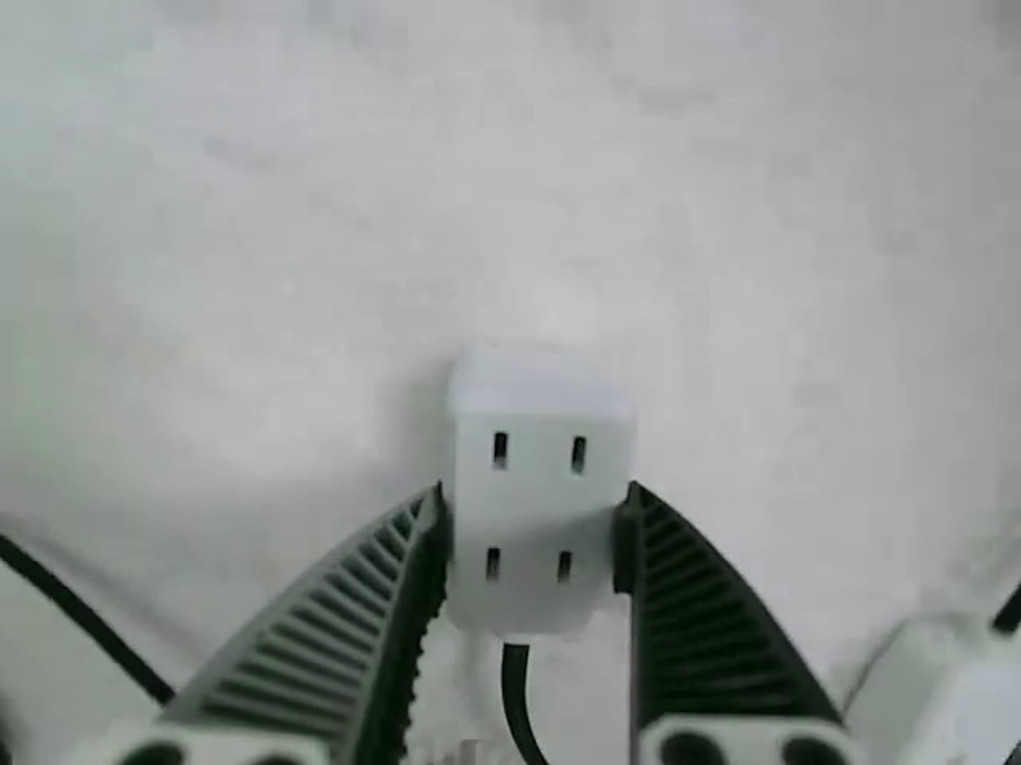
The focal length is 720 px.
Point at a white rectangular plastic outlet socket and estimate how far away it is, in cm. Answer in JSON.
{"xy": [538, 418], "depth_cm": 11.1}
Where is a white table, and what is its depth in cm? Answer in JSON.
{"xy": [750, 192], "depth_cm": 11.1}
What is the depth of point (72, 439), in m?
0.118
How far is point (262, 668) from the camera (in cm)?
8.5
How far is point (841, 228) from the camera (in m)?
0.117
